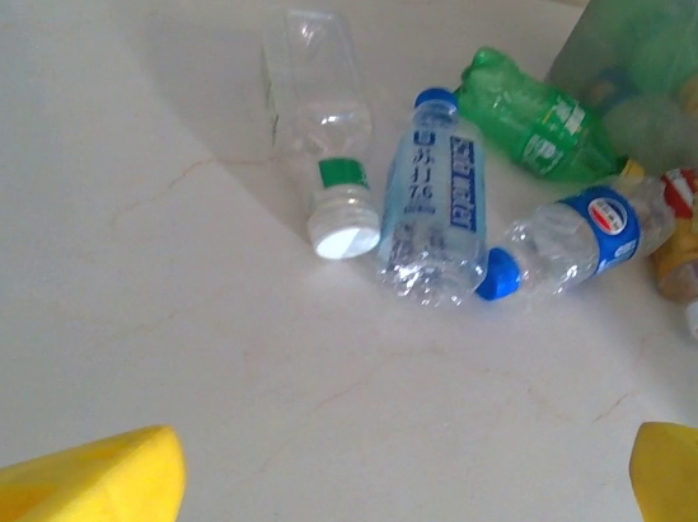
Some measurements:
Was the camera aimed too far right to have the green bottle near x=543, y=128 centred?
no
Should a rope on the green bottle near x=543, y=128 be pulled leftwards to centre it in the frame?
yes
